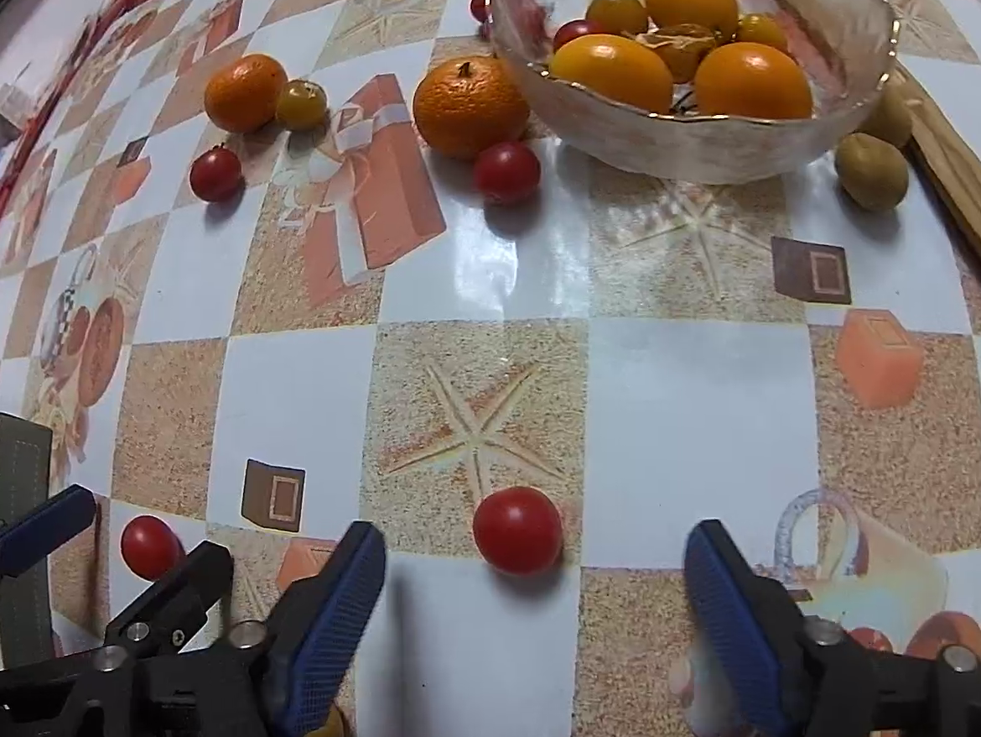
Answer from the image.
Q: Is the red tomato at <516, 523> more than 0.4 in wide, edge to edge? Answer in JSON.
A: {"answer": true}
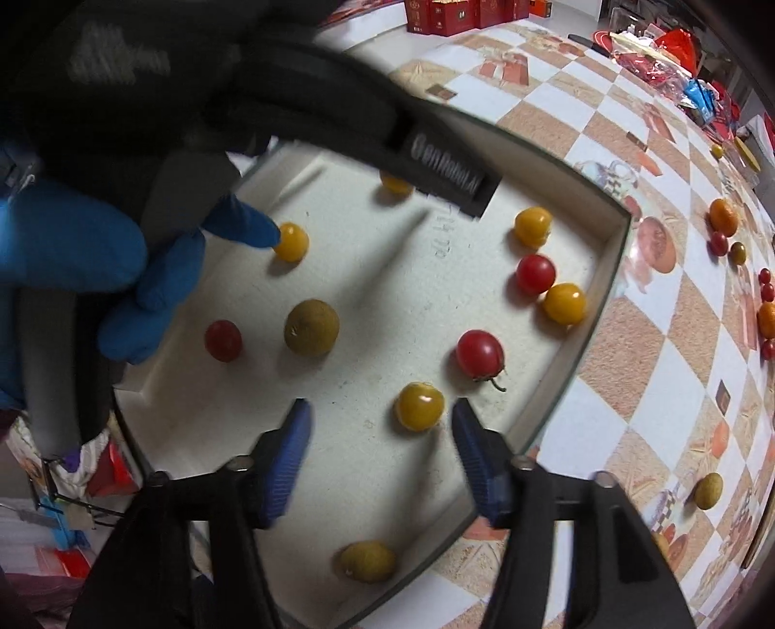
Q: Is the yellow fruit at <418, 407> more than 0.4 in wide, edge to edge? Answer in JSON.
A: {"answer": true}
